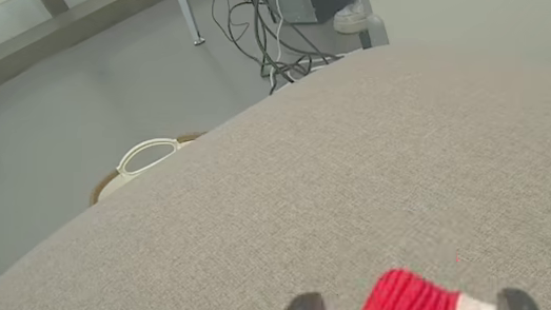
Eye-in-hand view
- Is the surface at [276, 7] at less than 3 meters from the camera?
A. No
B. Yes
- B
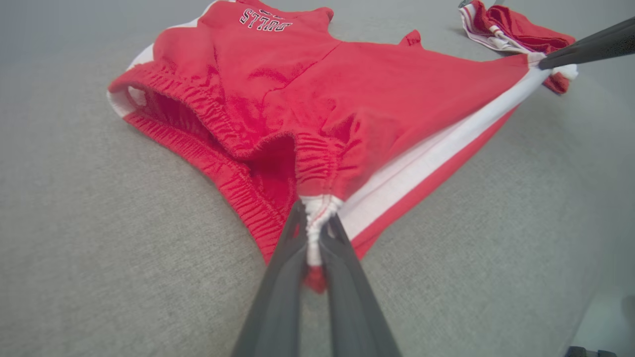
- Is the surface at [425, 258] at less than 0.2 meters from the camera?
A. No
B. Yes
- B
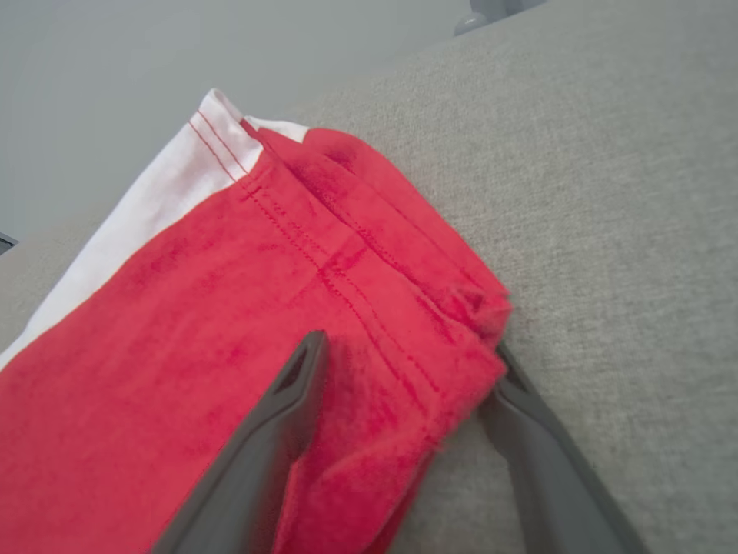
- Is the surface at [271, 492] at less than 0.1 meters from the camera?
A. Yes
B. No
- A
